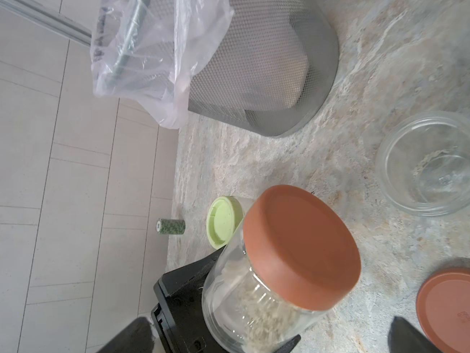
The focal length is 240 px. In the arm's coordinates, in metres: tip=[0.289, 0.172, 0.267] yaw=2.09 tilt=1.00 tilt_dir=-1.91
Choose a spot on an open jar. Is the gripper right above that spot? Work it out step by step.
Open jar: at (435, 169)
Spot straight below the gripper: (428, 280)
Offset right in the image ~ 0.018 m
Offset up in the image ~ 0.115 m
Image right, in the arm's axes = (cos(yaw), sin(yaw)) = (cos(2.09), sin(2.09)) = (-0.496, 0.868)
Image up, in the arm's axes = (-sin(yaw), cos(yaw)) = (-0.868, -0.496)
Move = offset right * image right + offset up * image up = 0.018 * (-0.496, 0.868) + 0.115 * (-0.868, -0.496) = (-0.109, -0.041) m
New position = tip + move = (0.289, 0.172) + (-0.109, -0.041) = (0.180, 0.131) m
Length of the move = sqrt((-0.109)**2 + (-0.041)**2) = 0.116 m
Lined up (within 0.02 m)? 0.116 >= 0.02, so no
